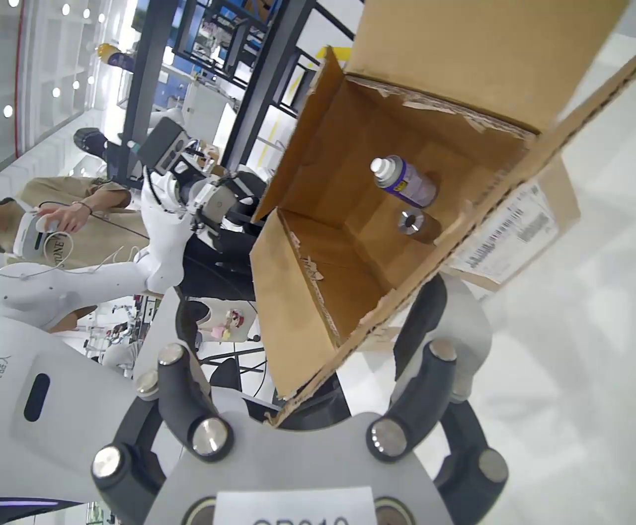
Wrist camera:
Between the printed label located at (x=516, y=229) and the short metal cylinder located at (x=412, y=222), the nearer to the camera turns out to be the printed label.
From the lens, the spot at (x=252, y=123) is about 77.3 cm away.
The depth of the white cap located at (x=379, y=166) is 30.6 cm.
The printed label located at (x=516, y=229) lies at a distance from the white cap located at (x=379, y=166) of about 16.8 cm.
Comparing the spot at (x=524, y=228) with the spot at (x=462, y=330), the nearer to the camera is the spot at (x=462, y=330).
